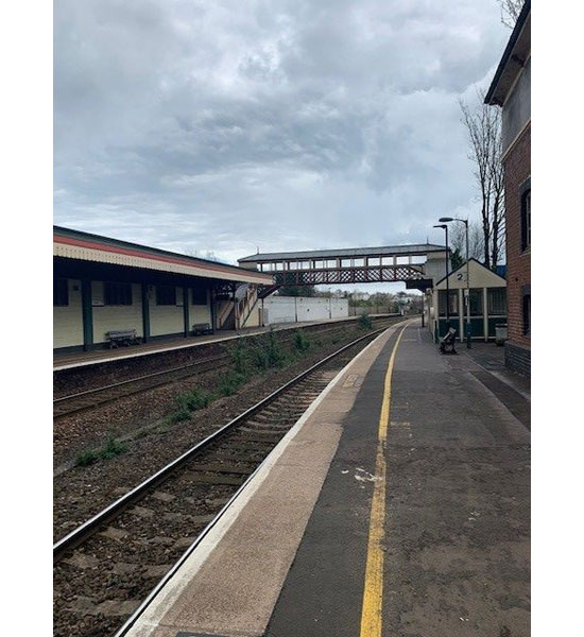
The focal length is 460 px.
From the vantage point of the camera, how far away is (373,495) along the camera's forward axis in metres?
5.36

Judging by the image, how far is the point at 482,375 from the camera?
45.9 ft

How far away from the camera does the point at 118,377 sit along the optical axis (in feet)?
57.8

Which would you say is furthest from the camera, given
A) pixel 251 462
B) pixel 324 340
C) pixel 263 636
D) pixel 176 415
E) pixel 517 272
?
pixel 324 340

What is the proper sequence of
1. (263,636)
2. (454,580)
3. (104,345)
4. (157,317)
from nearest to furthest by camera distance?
(263,636) → (454,580) → (104,345) → (157,317)

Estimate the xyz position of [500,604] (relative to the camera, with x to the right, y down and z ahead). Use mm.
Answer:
(1529, 2097, 3393)

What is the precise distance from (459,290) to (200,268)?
48.7 feet

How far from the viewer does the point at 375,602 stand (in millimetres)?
3402

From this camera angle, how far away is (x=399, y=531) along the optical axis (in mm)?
4477

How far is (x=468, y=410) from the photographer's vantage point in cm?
950

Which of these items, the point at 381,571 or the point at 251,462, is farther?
the point at 251,462

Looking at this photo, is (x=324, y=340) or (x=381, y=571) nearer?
(x=381, y=571)

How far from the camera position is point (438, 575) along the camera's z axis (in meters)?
3.74

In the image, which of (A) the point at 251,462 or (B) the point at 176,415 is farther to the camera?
(B) the point at 176,415

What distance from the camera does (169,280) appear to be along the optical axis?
29000 mm

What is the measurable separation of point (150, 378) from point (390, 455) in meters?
11.9

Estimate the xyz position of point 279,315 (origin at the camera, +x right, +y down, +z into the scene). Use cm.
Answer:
(-138, -30, 5219)

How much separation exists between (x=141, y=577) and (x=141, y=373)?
1523 cm

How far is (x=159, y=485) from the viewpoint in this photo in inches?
253

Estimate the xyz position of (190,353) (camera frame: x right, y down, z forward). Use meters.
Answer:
(-5.20, 1.77, 23.73)

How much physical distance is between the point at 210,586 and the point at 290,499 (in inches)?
68.6

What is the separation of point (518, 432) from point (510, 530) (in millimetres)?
3749

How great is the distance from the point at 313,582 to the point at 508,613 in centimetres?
142
